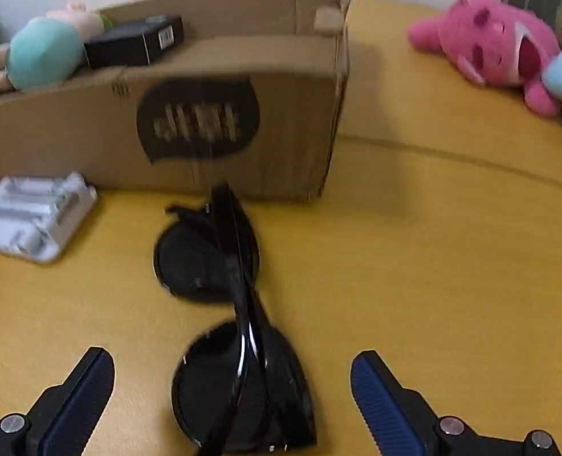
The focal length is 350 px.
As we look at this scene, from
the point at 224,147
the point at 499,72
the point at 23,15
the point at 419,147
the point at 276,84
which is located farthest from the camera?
the point at 23,15

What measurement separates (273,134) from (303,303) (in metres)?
0.083

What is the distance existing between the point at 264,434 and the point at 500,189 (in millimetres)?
230

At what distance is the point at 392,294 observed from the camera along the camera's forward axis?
0.168 m

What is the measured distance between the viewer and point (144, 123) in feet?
0.564

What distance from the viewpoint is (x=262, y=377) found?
12.1 cm

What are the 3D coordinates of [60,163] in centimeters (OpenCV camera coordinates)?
(-14.9, -4.7, 20.4)

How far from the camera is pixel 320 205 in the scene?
0.212 meters

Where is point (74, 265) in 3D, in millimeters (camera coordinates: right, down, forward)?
(-120, 21, 181)

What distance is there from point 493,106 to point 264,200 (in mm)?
301

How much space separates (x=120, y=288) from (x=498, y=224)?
0.770 feet

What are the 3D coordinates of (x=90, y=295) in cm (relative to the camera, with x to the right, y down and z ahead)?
(-10.2, 3.6, 16.7)

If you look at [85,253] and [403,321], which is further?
[85,253]

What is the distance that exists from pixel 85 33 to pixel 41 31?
7.3cm

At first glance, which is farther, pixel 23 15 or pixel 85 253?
pixel 23 15

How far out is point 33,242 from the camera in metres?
0.175

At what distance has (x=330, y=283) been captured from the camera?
0.173 meters

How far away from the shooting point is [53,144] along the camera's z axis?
190 millimetres

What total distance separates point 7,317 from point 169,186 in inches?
5.12

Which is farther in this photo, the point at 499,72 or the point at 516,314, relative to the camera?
the point at 499,72

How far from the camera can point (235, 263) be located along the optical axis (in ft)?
0.495

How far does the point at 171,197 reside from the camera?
0.217m

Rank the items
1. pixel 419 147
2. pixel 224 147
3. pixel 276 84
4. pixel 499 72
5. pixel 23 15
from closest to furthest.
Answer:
pixel 276 84
pixel 224 147
pixel 419 147
pixel 499 72
pixel 23 15
